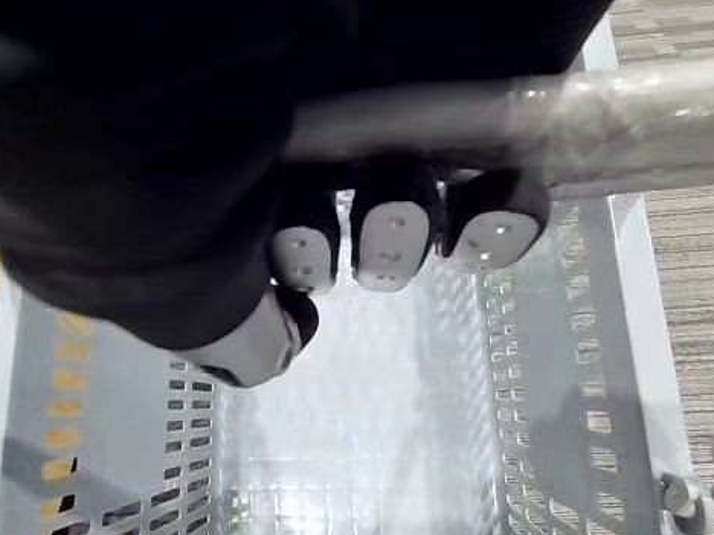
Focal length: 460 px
The z-distance from the camera to the spot at pixel 580,87 is 7.2 cm.
In camera coordinates, the spot at pixel 678,422 has a depth of 15.0 cm.
The camera is separated from the spot at pixel 176,406 by 28.9 cm.
